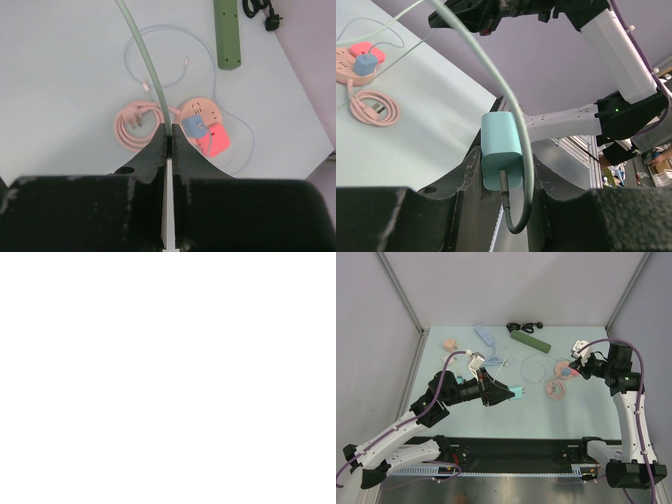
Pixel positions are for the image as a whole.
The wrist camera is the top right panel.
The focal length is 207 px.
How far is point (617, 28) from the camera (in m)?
0.347
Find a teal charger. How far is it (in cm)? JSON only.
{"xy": [501, 152], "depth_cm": 12.7}
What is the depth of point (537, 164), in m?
0.113
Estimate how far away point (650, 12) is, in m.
0.568
